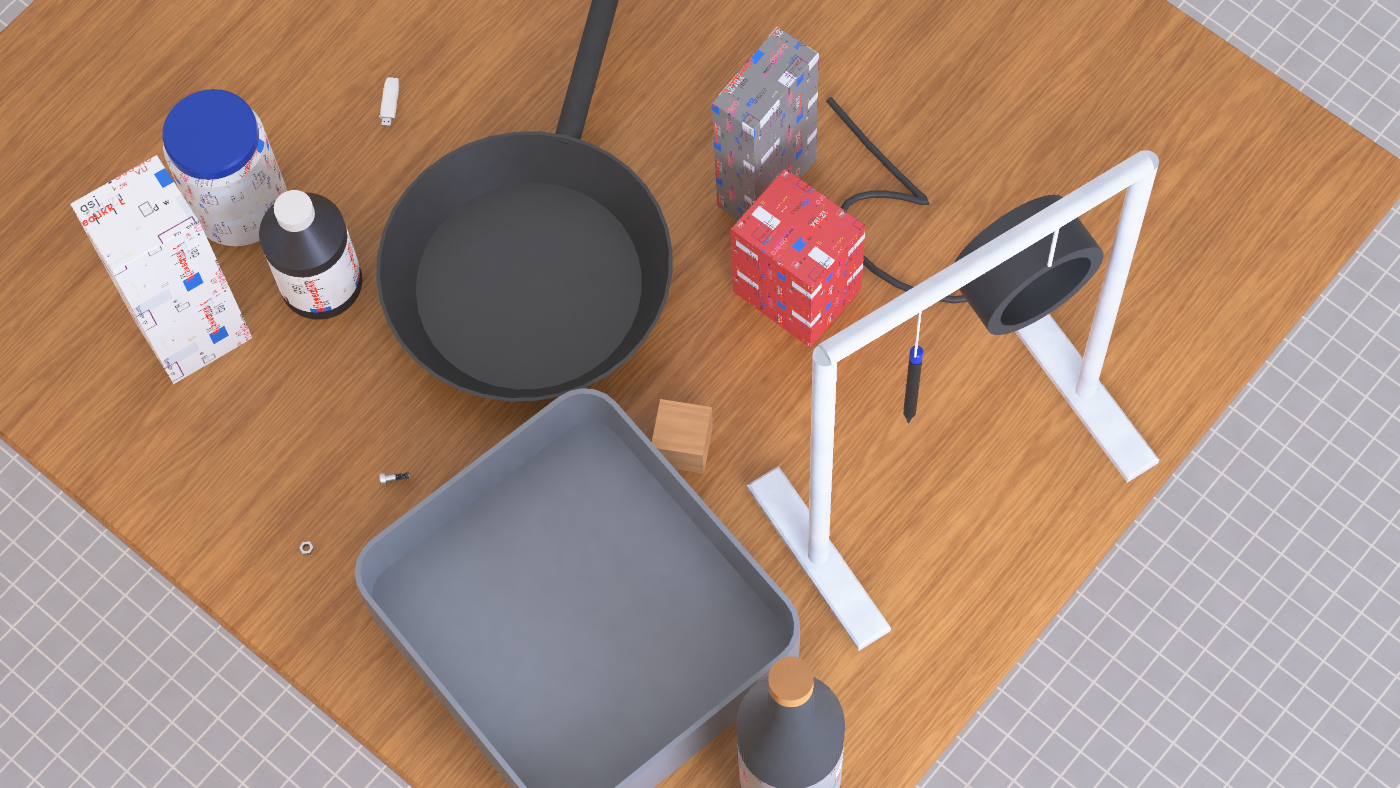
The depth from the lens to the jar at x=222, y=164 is 7 ft.
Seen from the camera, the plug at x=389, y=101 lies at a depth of 8 ft.
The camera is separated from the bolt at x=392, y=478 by 7 ft.
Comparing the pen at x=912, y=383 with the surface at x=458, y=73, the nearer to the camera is the pen at x=912, y=383.
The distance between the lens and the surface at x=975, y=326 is 7 ft.
